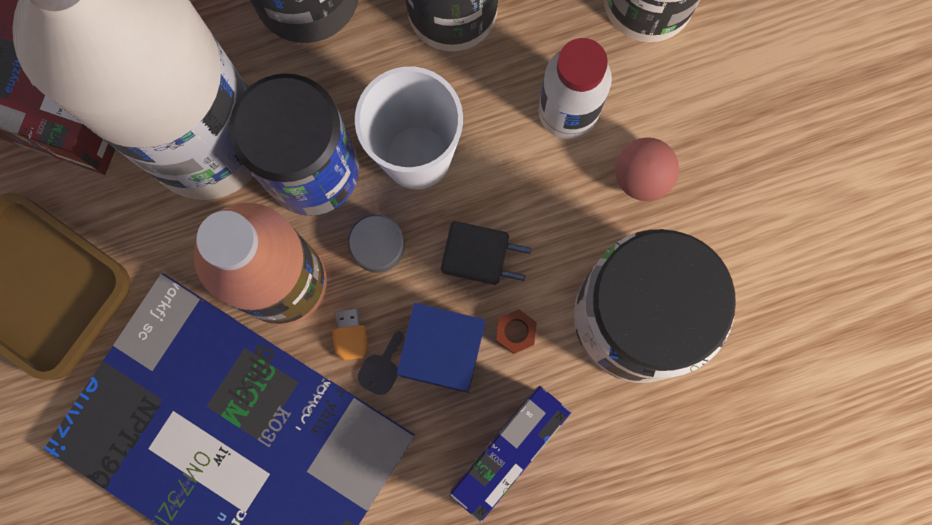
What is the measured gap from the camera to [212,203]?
0.81 metres

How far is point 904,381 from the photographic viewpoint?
0.79 meters

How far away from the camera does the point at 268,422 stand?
78.3 cm

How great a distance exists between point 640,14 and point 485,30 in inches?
4.24

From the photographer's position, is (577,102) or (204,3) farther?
(204,3)

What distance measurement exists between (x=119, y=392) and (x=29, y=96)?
0.659 ft

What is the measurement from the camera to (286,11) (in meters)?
0.77

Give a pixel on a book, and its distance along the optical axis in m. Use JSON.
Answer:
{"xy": [223, 425], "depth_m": 0.783}

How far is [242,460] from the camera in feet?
2.56

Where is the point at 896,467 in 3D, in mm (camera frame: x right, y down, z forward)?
(287, 137, 786)

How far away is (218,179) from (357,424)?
0.606 feet

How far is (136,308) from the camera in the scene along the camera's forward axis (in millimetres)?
805

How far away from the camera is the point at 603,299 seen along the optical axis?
68.9 cm

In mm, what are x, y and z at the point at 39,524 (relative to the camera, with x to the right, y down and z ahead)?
(-284, 174, 786)

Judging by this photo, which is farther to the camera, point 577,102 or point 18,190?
point 18,190

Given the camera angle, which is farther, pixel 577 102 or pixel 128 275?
pixel 128 275

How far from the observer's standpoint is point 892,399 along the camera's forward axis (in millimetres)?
793

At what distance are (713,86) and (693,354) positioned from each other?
0.23 m

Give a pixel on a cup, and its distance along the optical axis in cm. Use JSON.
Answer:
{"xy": [410, 125], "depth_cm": 81.1}
